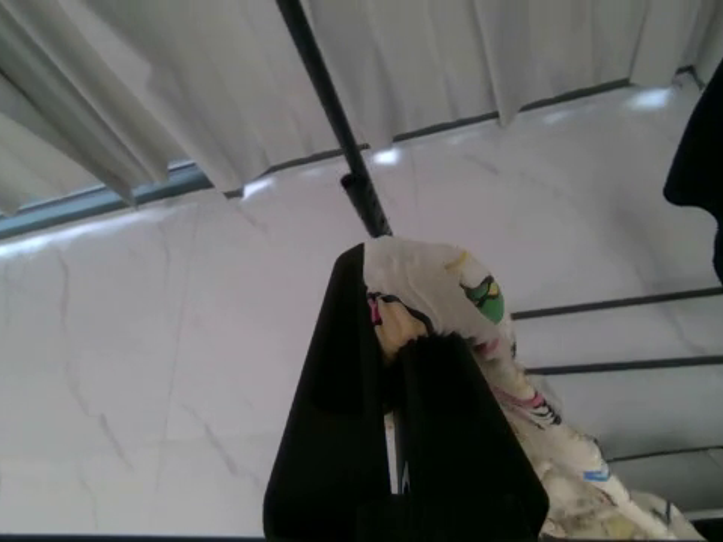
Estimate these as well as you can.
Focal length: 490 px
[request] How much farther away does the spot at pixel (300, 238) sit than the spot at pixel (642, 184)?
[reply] 23 cm
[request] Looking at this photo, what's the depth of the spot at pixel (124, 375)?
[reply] 151 cm
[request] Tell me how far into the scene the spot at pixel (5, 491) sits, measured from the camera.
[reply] 142 cm
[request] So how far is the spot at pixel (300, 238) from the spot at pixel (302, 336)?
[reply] 34 cm
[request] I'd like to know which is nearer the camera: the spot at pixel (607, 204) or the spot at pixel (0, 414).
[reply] the spot at pixel (607, 204)
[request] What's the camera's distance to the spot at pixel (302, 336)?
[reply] 140 cm
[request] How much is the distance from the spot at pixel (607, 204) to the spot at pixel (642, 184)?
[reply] 10 cm
